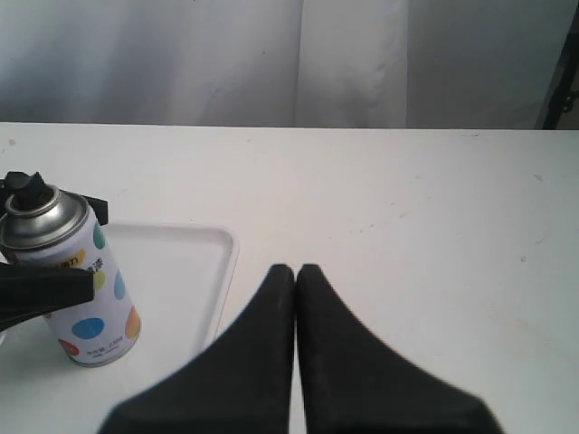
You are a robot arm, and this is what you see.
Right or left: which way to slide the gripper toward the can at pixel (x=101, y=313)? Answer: Left.
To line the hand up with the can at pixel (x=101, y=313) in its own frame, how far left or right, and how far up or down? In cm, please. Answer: Left by 13.7 cm, down by 12.1 cm.
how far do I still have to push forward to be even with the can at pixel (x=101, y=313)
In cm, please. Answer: 18.0 cm.
